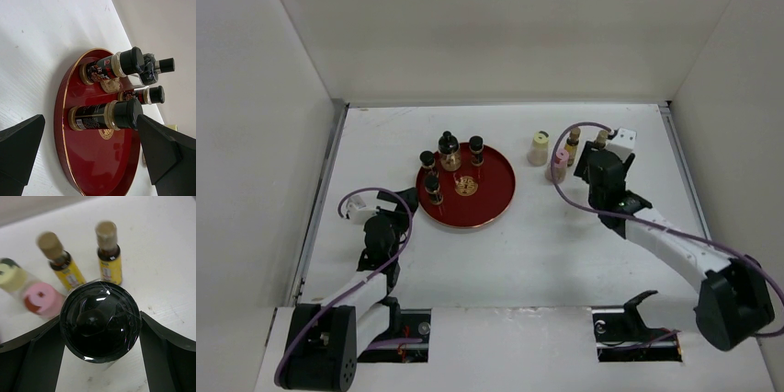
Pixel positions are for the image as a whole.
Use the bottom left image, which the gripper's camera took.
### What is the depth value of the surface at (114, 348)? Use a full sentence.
From the lens, the surface at (114, 348) is about 10.1 cm away.

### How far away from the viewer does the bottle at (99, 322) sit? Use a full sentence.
The bottle at (99, 322) sits 9.9 cm from the camera.

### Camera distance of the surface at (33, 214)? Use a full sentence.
From the lens, the surface at (33, 214) is about 45.9 cm away.

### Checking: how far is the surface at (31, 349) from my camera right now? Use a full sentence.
The camera sees the surface at (31, 349) at a depth of 8.0 cm.

